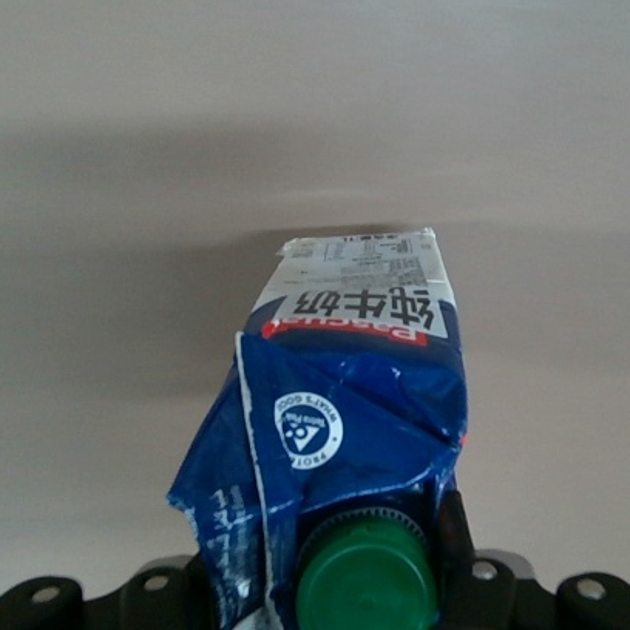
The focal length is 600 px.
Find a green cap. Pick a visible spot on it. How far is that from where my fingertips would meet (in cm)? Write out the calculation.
Where the fingertips would meet: at (350, 519), depth: about 16.4 cm
Green cap: at (366, 599), depth: about 11.8 cm
Ahead = object depth - fingertip depth = 11.8 - 16.4 = -4.6 cm
Right of the fingertips: about 0.6 cm
Down from the fingertips: about -0.1 cm
Straight-line distance = sqrt(ahead^2 + right^2 + down^2) = sqrt((-4.6)^2 + 0.6^2 + (-0.1)^2) = 4.6 cm
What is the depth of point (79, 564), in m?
0.41
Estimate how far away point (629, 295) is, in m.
0.37
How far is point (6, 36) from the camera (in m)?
0.29
